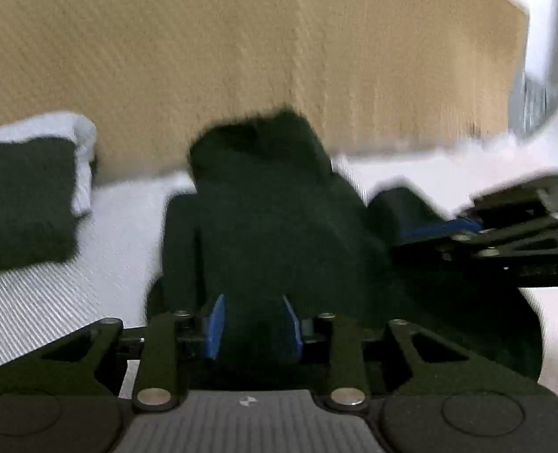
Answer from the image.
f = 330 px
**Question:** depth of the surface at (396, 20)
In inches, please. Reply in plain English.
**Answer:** The camera's distance to the surface at (396, 20) comes out to 16.7 inches.

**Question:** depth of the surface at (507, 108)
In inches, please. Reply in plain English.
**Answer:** The camera's distance to the surface at (507, 108) comes out to 22.1 inches.

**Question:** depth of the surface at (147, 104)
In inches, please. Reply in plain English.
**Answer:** The camera's distance to the surface at (147, 104) comes out to 15.4 inches.

